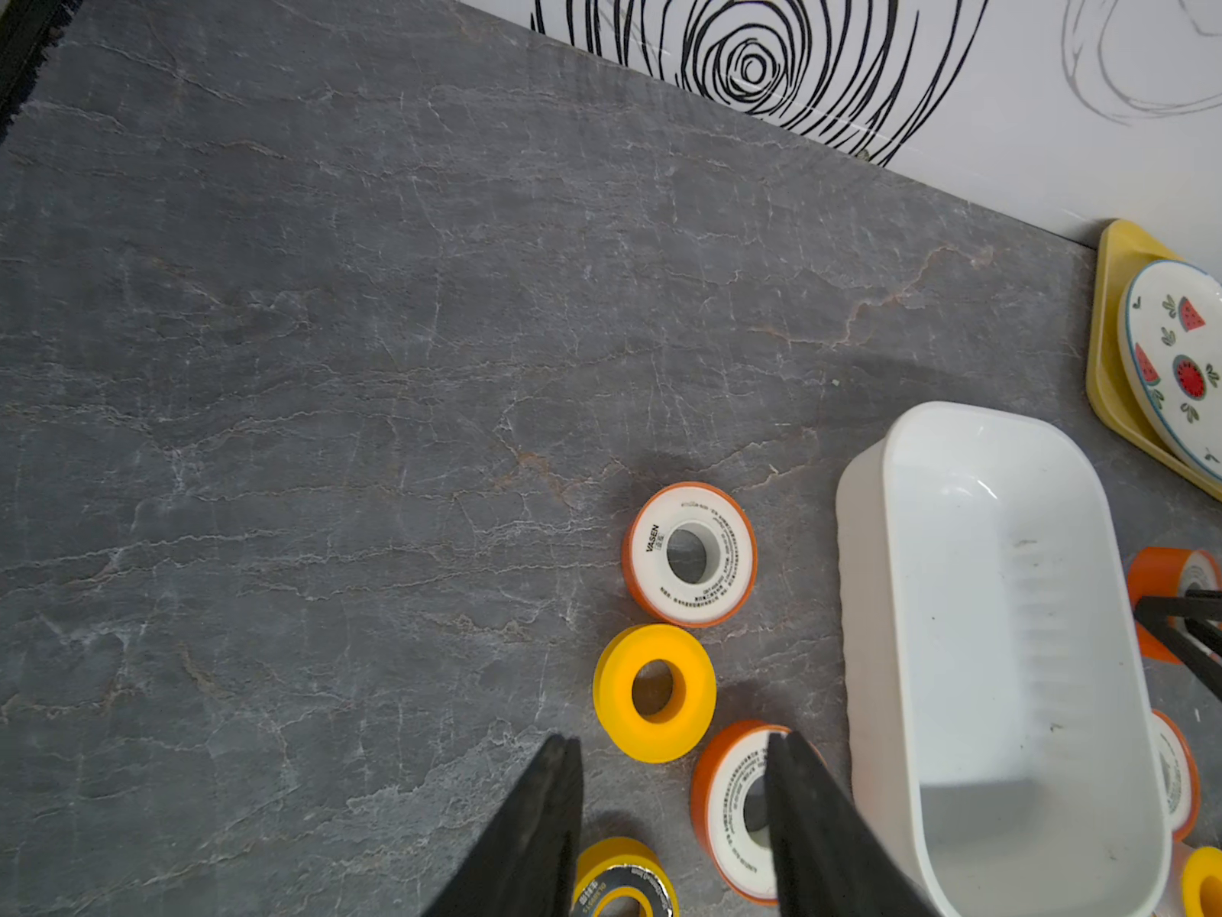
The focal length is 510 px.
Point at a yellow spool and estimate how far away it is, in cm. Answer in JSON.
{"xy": [659, 737], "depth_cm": 24.1}
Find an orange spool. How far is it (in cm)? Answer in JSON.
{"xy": [1168, 571], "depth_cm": 31.6}
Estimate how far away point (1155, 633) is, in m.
0.31
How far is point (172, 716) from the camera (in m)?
0.21
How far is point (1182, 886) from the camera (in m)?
0.31
